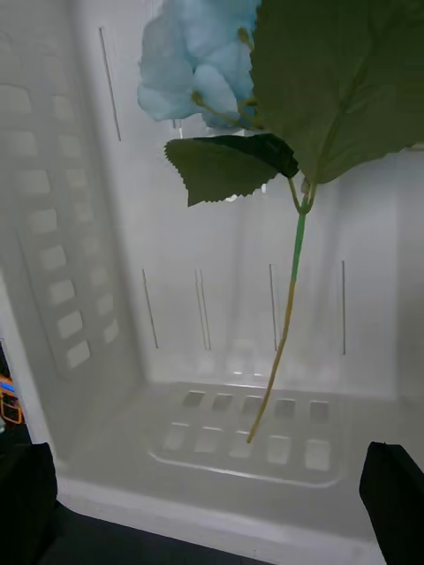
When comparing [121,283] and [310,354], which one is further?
[121,283]

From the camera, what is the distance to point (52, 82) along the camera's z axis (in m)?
0.24

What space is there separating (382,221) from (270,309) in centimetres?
9.9

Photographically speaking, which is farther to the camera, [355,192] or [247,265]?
[247,265]

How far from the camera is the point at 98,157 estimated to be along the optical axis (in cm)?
27.2

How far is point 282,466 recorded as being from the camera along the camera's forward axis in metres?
0.22

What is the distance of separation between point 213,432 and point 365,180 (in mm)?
203

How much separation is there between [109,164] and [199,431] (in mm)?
217

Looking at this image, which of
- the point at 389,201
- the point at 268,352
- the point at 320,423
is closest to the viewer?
the point at 389,201

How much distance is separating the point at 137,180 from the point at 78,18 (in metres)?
0.12

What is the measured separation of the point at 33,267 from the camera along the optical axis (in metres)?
0.23

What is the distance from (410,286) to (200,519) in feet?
0.65

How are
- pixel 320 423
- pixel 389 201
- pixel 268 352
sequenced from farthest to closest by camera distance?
pixel 268 352 > pixel 320 423 > pixel 389 201

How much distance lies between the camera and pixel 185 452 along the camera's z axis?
0.787 ft

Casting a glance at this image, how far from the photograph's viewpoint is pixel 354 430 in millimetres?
233

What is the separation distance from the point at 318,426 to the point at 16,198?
0.25m

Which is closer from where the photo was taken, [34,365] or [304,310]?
[34,365]

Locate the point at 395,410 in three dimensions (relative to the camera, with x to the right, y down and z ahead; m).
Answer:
(0.131, 0.090, 0.243)

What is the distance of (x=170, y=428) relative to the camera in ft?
0.87

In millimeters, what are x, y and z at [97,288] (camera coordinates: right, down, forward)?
(-90, 4, 277)

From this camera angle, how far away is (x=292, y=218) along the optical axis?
241 mm

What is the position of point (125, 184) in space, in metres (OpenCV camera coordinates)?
(-0.067, -0.078, 0.274)

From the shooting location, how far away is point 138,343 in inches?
12.49
